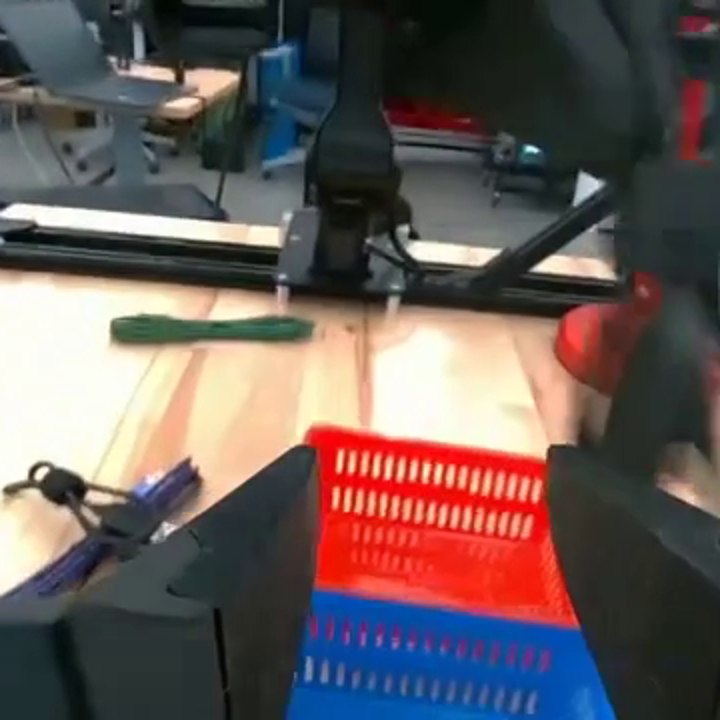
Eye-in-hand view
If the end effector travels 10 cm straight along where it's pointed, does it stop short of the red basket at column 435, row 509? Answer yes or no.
Yes
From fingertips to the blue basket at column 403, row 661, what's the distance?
20.1 cm
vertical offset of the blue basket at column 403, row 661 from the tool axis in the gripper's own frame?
Down 16.0 cm
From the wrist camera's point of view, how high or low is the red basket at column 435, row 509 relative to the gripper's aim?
Down 14.9 cm
